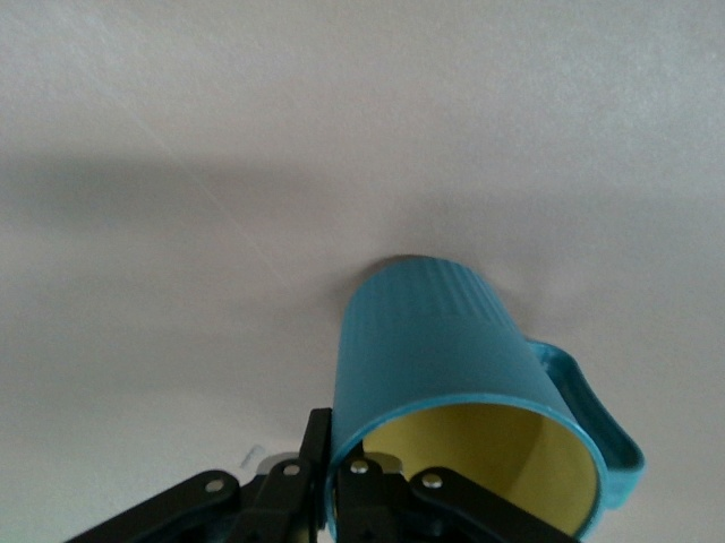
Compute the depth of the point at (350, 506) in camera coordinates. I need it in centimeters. 9.6 centimeters.
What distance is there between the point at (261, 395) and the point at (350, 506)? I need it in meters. 0.142 meters.
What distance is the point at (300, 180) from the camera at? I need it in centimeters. 19.4 centimeters.
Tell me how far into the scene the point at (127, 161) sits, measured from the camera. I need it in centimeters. 19.4 centimeters.
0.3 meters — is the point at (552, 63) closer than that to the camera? Yes.
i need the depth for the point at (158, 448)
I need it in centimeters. 24.1 centimeters.
